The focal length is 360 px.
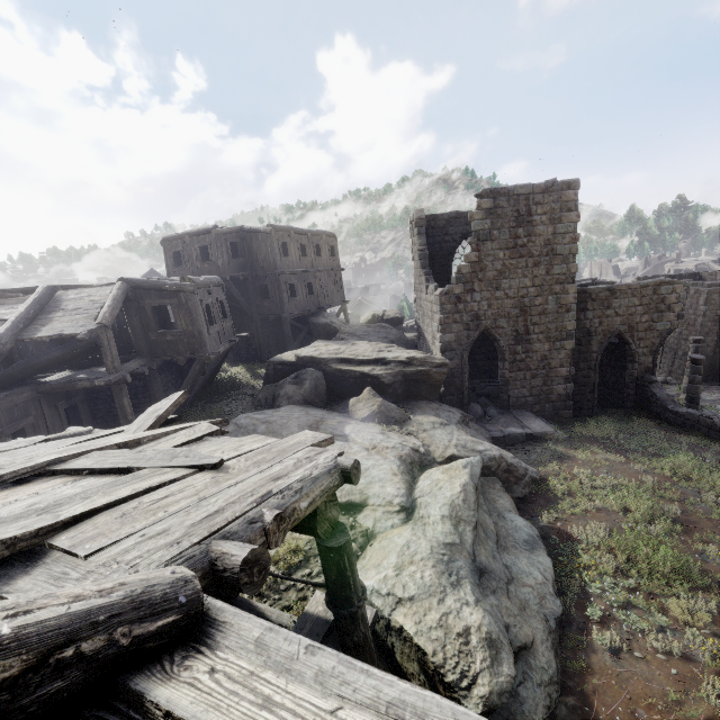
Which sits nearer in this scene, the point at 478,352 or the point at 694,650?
the point at 694,650

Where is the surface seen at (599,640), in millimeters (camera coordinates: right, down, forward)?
(4088, 4800, 6156)

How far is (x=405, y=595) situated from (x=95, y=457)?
15.5ft

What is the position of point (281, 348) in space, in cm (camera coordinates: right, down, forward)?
(-583, -88, 2684)

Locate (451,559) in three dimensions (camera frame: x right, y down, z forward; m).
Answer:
(1.59, 3.46, 6.24)

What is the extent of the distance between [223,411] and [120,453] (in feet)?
38.6

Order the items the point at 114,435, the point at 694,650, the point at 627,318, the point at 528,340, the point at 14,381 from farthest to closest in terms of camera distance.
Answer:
the point at 627,318
the point at 528,340
the point at 14,381
the point at 694,650
the point at 114,435

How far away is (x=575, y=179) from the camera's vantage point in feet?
48.1

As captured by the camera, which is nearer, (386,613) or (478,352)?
(386,613)

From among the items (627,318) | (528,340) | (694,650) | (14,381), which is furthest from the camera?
(627,318)

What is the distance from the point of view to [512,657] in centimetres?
497

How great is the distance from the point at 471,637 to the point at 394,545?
1.92 metres

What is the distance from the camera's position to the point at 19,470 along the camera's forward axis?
357cm

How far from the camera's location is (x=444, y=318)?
621 inches

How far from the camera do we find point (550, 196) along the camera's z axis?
1480 cm

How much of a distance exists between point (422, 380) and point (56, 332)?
1251 centimetres

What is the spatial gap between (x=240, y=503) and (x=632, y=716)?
6454 mm

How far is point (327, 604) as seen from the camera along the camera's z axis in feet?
14.3

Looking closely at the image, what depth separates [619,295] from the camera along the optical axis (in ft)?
55.5

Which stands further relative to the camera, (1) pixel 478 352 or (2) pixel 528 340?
(1) pixel 478 352

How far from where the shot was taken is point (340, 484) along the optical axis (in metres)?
4.04

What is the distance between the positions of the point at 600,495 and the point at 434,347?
9.01 metres

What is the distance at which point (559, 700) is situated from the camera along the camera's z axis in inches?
209
